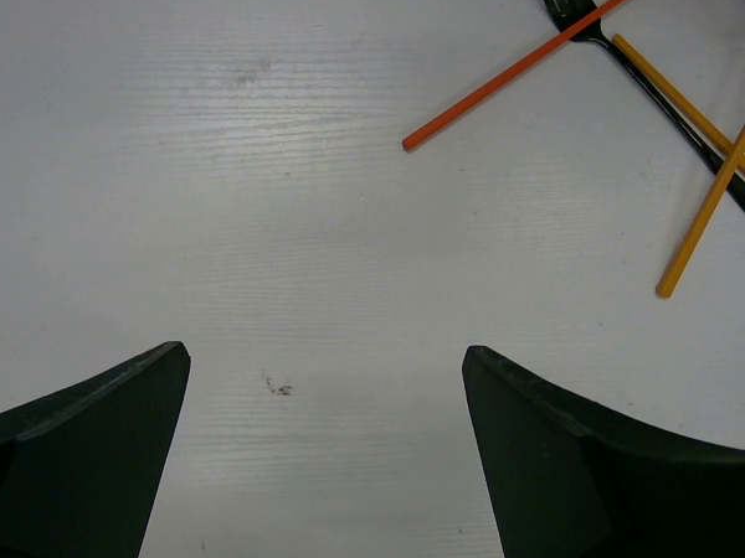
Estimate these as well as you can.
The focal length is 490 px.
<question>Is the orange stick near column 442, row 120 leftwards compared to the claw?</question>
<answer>no</answer>
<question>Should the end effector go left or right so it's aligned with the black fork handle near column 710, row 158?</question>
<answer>right</answer>
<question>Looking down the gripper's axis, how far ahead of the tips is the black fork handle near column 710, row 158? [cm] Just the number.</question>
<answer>15.9</answer>
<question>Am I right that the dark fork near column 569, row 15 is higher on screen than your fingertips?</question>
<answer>yes</answer>
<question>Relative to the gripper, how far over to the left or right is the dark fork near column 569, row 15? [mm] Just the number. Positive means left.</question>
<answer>-132</answer>
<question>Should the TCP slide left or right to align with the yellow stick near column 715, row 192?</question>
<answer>right</answer>
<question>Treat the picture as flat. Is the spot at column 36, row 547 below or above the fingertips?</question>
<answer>below</answer>
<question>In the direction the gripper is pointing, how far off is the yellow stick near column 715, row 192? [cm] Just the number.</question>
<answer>14.3</answer>
